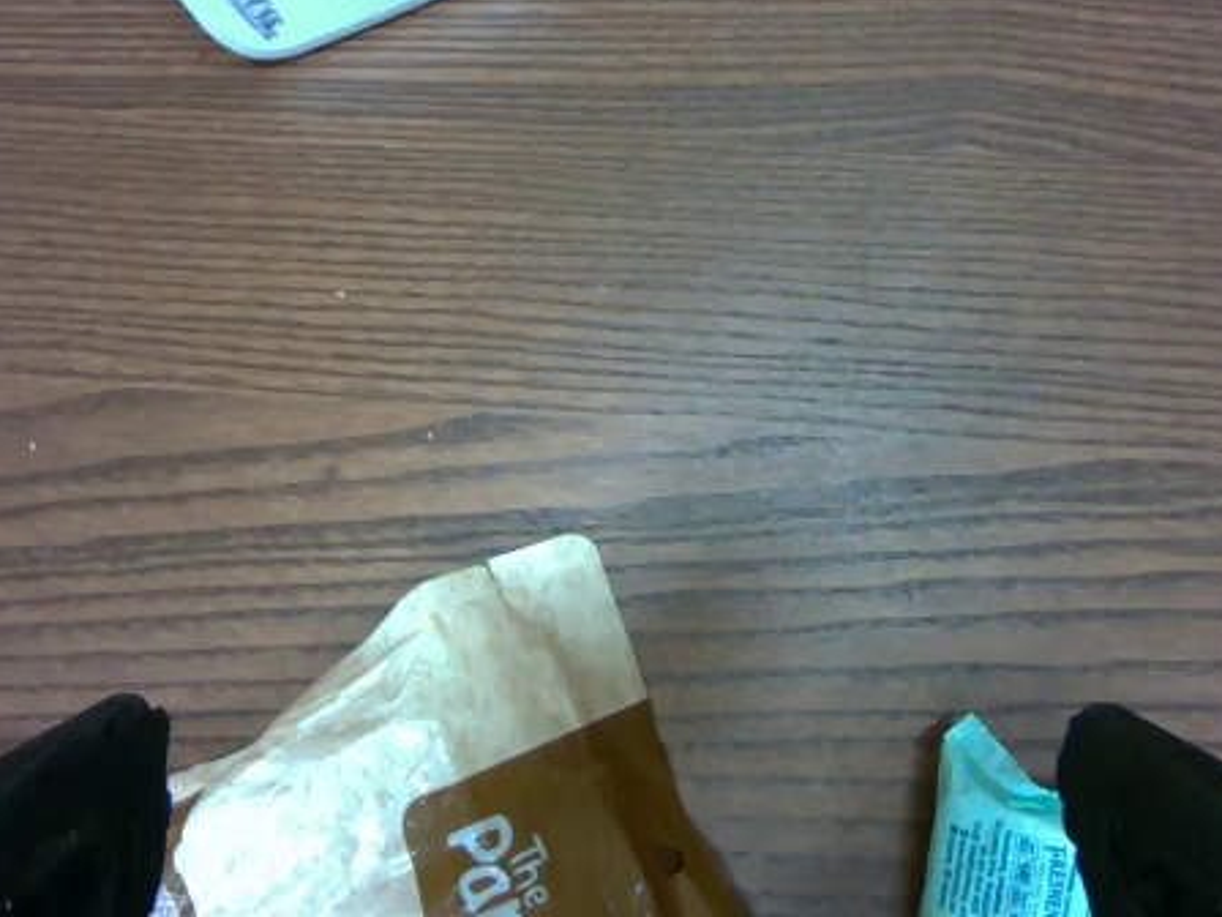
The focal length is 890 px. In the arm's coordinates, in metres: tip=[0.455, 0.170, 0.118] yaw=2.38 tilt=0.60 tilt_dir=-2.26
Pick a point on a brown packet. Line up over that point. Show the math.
Brown packet: pixel (456, 790)
Where the gripper would land: (665, 651)
Gap right in the picture ≈ -0.045 m
Gap up in the picture ≈ -0.028 m
Picture right, in the arm's axes = (cos(yaw), sin(yaw)) = (cos(2.38), sin(2.38)) = (-0.724, 0.690)
Picture up, in the arm's axes = (-sin(yaw), cos(yaw)) = (-0.690, -0.724)
Move = gap right × picture right + gap up × picture up = -0.045 × (-0.724, 0.690) + (-0.028) × (-0.690, -0.724) = (0.052, -0.011) m
Target = tip + move = (0.455, 0.170) + (0.052, -0.011) = (0.507, 0.159) m
Length of the move = √(0.052² + (-0.011)²) = 0.053 m
Already lined up (within 0.02 m)? 0.053 ≥ 0.02, so no
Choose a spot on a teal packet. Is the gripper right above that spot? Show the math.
Teal packet: pixel (1002, 866)
Where the gripper would land: (665, 651)
Gap right in the picture ≈ 0.068 m
Gap up in the picture ≈ -0.040 m
Picture right, in the arm's axes = (cos(yaw), sin(yaw)) = (cos(2.38), sin(2.38)) = (-0.724, 0.690)
Picture up, in the arm's axes = (-sin(yaw), cos(yaw)) = (-0.690, -0.724)
Move = gap right × picture right + gap up × picture up = 0.068 × (-0.724, 0.690) + (-0.040) × (-0.690, -0.724) = (-0.022, 0.076) m
Target = tip + move = (0.455, 0.170) + (-0.022, 0.076) = (0.433, 0.246) m
Length of the move = √((-0.022)² + 0.076²) = 0.079 m
Lined up (within 0.02 m)? 0.079 ≥ 0.02, so no
